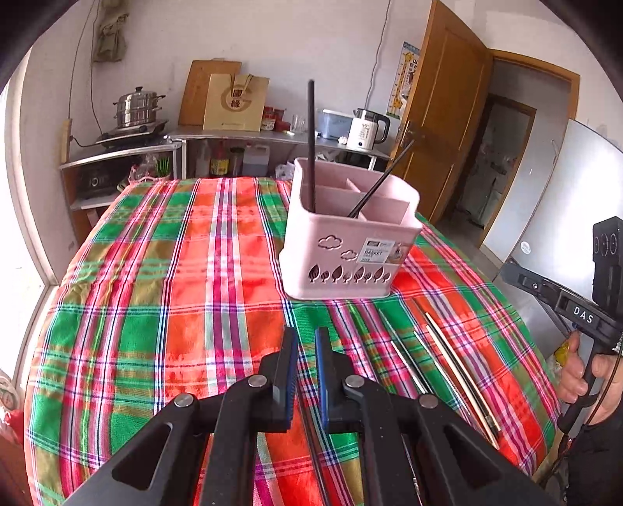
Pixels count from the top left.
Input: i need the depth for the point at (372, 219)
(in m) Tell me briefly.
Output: Measured from the camera, the point at (372, 219) is 0.285 meters away.
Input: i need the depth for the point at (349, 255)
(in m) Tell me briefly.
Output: Measured from the camera, the point at (349, 255) is 0.259 meters away.
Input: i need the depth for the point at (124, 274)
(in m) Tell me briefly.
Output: Measured from the camera, the point at (124, 274) is 0.241 meters away.
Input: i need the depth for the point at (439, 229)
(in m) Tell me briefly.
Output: Measured from the camera, the point at (439, 229) is 2.497 meters away.
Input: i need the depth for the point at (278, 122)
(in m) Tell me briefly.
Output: Measured from the camera, the point at (278, 122) is 1.251 meters away.
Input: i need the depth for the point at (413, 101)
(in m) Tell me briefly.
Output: Measured from the camera, the point at (413, 101) is 1.009 meters away.
